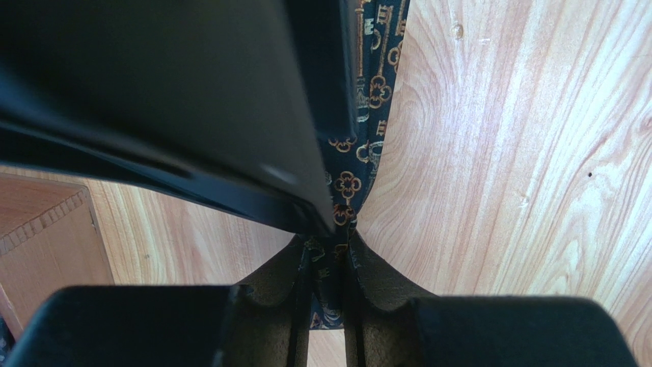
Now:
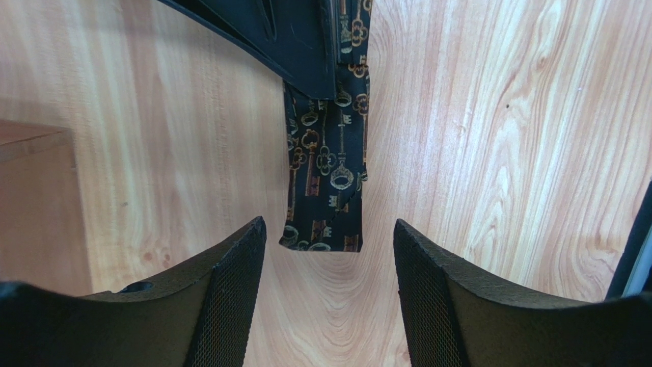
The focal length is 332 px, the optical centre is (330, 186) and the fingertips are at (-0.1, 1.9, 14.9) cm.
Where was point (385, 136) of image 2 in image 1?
[426, 204]
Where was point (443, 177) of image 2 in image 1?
[496, 248]
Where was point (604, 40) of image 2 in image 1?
out of view
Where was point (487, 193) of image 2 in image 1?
[549, 267]
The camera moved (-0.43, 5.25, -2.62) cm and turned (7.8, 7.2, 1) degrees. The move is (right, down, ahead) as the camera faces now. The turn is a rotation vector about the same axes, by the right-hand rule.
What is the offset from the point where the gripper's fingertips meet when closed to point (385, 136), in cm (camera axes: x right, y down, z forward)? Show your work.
Same point in image 1: (426, 204)
Lens distortion: small
Without the rotation = (426, 204) rotated by (-7.8, -7.2, -1) degrees = (384, 248)
Parallax in y = 248 − 136 = 112 px
Pixels from centre = 248 − 186 = 62 px
Depth = (focal length × move down − pixels from centre × move ahead) / parallax = (332 × 5.25 − 62 × (-2.62)) / 112 = (1743 − (-162.44)) / 112 = 1905.44 / 112 = 17.0 cm
Right of the camera = (x − centre x) × depth / focal length = (385 − 330) × 17.0 / 332 = 2.8 cm
Down from the camera = (y − centre y) × depth / focal length = (136 − 186) × 17.0 / 332 = -2.6 cm
From the fingertips = (right, down, depth) − fingertips = (2.8, -2.6, 17.0) − (-0.1, 1.9, 14.9) = (2.9, -4.5, 2.1) cm
Between the fingers? no
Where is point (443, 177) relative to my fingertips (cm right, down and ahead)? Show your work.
Same point in image 1: (496, 248)
Lens distortion: small
Without the rotation = (496, 248) rotated by (-7.8, -7.2, -1) degrees = (453, 289)
Parallax in y = 289 − 177 = 112 px
Pixels from centre = 289 − 186 = 103 px
Depth = (focal length × move down − pixels from centre × move ahead) / parallax = (332 × 5.25 − 103 × (-2.62)) / 112 = (1743 − (-269.86)) / 112 = 2012.86 / 112 = 18.0 cm
Right of the camera = (x − centre x) × depth / focal length = (443 − 330) × 18.0 / 332 = 6.1 cm
Down from the camera = (y − centre y) × depth / focal length = (177 − 186) × 18.0 / 332 = -0.5 cm
From the fingertips = (right, down, depth) − fingertips = (6.1, -0.5, 18.0) − (-0.1, 1.9, 14.9) = (6.2, -2.4, 3.1) cm
Between the fingers? no
